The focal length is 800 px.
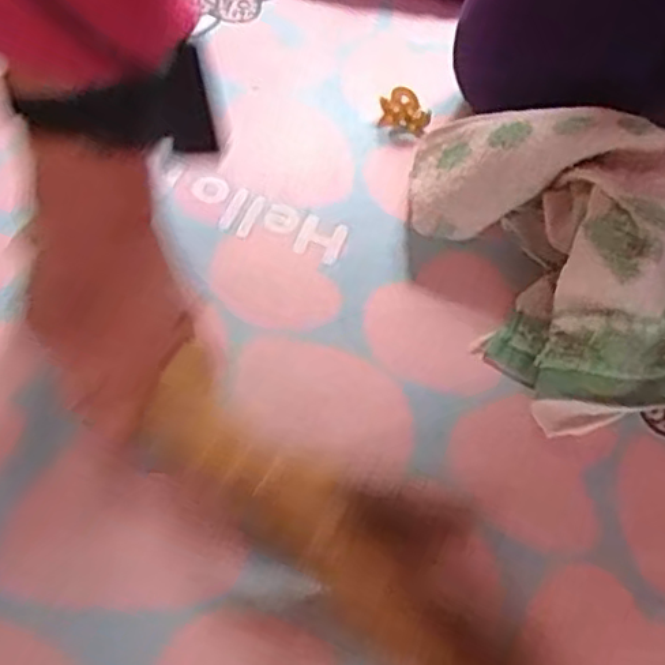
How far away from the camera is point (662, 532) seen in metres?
0.431

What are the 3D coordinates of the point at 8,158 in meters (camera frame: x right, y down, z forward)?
(-0.220, -0.125, 0.591)

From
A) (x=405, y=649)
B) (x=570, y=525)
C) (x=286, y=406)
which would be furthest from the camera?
(x=286, y=406)

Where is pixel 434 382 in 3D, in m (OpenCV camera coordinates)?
(0.064, 0.029, 0.492)

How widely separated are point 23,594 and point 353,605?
16.3 cm

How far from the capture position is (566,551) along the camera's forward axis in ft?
1.401

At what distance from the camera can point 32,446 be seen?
1.533ft

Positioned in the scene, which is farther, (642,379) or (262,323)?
(262,323)

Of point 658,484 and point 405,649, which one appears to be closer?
point 405,649

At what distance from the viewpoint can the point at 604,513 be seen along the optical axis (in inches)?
17.10

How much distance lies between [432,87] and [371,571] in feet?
1.279

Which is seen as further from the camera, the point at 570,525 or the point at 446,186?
the point at 446,186

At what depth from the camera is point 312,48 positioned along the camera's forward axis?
25.82 inches

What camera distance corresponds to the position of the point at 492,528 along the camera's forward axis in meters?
0.436

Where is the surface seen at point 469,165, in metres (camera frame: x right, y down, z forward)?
(0.089, -0.108, 0.498)

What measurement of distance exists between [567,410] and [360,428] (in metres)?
0.121

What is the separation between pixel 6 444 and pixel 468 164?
1.007 feet

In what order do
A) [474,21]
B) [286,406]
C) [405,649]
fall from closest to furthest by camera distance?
[405,649] < [286,406] < [474,21]

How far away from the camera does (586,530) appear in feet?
1.415

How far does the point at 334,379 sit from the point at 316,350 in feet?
0.073

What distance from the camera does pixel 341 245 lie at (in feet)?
1.788

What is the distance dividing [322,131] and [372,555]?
0.333m

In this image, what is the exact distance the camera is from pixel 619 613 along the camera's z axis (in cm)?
40.2
